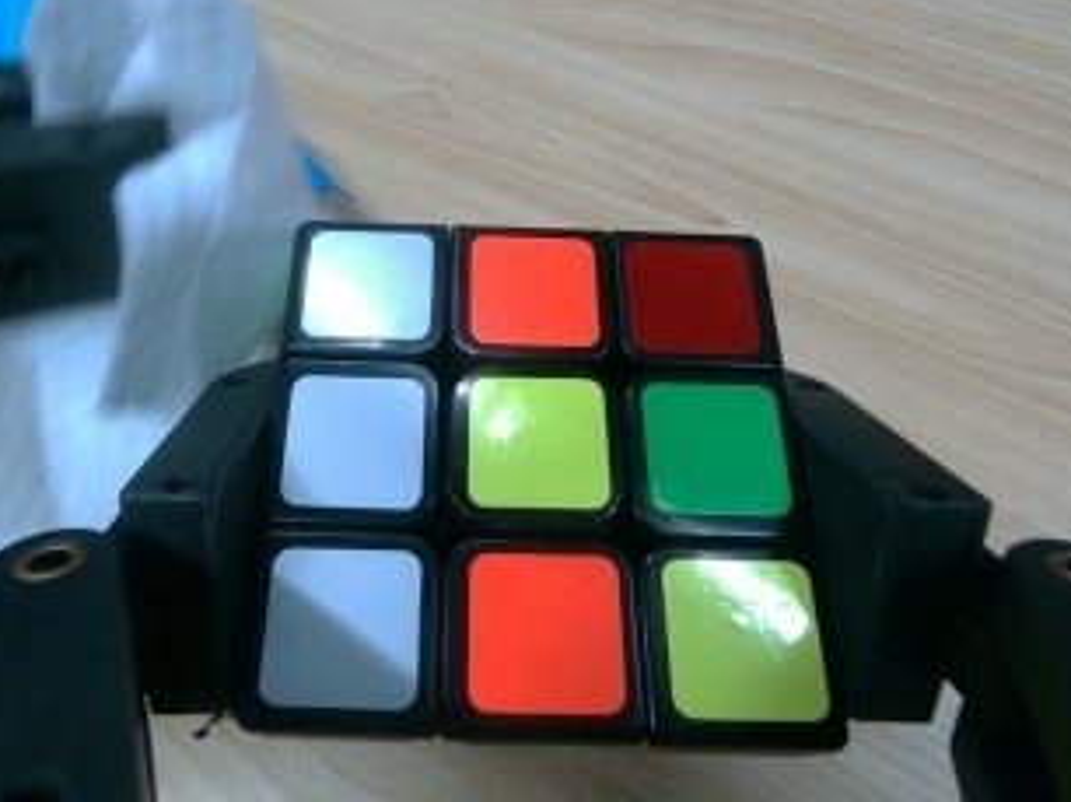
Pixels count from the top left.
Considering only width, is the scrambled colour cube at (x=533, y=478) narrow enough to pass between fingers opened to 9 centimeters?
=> Yes
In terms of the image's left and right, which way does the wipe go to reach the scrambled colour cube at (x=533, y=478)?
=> Right
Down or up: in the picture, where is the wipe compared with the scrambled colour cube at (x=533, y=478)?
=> Up
